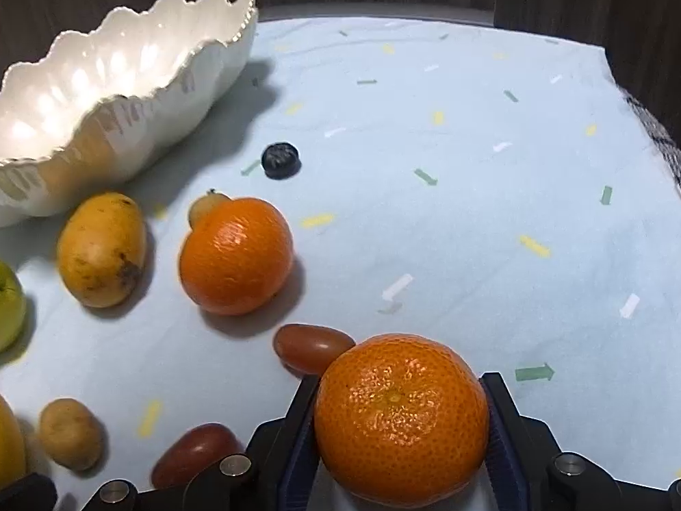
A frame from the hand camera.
1. What does the orange tangerine measure across (cm)? Just the number.
4.2
